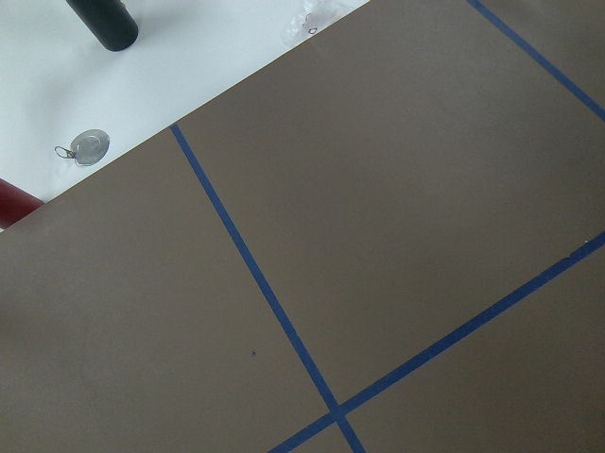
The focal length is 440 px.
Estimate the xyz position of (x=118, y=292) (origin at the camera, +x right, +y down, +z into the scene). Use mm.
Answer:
(-209, 73, 499)

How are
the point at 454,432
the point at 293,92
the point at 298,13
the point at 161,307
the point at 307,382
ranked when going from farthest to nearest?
the point at 298,13
the point at 293,92
the point at 161,307
the point at 307,382
the point at 454,432

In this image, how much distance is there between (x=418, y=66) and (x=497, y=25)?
0.11 metres

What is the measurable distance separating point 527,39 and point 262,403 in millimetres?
503

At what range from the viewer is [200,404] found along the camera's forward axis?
17.31 inches

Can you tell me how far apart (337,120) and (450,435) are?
35.2cm

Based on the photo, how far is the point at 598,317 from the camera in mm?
400

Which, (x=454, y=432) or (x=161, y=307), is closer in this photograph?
(x=454, y=432)

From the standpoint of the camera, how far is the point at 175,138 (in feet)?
1.82

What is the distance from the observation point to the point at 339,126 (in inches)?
20.36

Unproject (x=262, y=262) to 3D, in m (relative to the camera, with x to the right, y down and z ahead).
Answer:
(-0.044, 0.038, 0.479)

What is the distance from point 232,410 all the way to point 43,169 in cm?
51.6

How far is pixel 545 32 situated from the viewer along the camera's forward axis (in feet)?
1.67

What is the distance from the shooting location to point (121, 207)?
536 millimetres

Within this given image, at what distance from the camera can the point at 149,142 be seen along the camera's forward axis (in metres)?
0.56

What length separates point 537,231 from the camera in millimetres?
436

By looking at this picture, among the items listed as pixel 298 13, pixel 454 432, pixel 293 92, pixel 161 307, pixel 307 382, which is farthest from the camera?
pixel 298 13

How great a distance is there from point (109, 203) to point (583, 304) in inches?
20.77

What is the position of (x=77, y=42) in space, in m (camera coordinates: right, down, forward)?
(-0.405, -0.334, 0.785)

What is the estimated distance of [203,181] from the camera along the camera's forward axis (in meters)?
0.53

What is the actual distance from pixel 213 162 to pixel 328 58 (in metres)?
0.20

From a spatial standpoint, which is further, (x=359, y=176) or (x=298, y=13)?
(x=298, y=13)

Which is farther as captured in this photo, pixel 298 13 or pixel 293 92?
pixel 298 13
